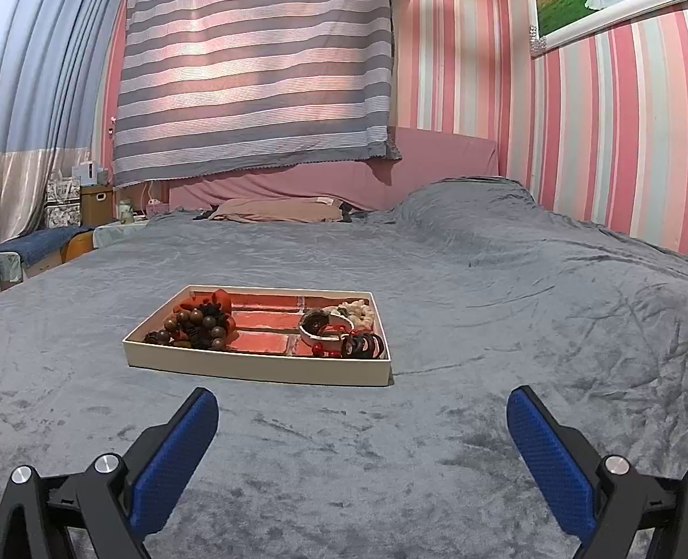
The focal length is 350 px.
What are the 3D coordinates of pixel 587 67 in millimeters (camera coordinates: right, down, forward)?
(1052, -950, 1055)

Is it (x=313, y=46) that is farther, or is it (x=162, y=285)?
(x=313, y=46)

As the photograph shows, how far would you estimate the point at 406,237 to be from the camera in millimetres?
1359

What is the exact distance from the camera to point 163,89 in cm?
172.3

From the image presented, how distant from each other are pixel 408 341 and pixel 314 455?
0.268 meters

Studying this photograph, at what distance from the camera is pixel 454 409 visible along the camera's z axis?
0.335 m

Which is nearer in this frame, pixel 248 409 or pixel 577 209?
pixel 248 409

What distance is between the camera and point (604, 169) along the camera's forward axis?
3.540 feet

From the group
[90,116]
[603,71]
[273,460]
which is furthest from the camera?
[90,116]

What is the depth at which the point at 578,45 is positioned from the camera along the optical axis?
107.1 cm

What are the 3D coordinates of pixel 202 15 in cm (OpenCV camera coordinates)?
(-90.0, -165.0, 159.9)

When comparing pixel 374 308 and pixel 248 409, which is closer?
pixel 248 409

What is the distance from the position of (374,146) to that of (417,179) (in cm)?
33.0

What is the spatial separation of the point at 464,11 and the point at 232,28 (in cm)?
151.2

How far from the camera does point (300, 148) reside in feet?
6.198

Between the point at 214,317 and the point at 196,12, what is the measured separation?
2204mm

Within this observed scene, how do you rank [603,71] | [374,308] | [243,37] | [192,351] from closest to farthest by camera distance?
[192,351]
[374,308]
[603,71]
[243,37]

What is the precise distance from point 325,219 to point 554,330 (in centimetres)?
134.2

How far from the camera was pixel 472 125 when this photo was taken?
2017 millimetres

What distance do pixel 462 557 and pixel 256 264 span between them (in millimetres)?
805

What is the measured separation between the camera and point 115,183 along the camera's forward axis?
1866 mm

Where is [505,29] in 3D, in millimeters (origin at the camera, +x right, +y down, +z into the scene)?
(1030, -1657, 1700)

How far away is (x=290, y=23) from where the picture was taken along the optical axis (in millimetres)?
1658
